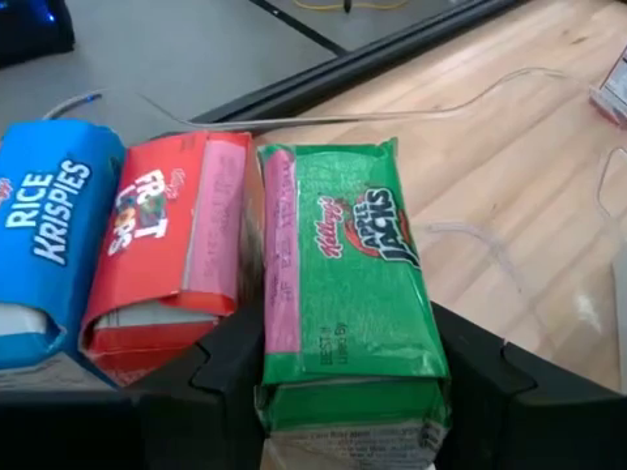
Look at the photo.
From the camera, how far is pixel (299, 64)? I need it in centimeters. 196.3 cm
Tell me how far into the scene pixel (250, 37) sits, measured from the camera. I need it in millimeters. 2088 mm
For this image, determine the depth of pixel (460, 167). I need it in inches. 12.8 in
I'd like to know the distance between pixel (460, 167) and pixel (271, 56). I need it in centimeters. 186.8 cm
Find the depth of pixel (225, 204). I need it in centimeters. 11.4 cm
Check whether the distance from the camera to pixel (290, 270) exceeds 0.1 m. no
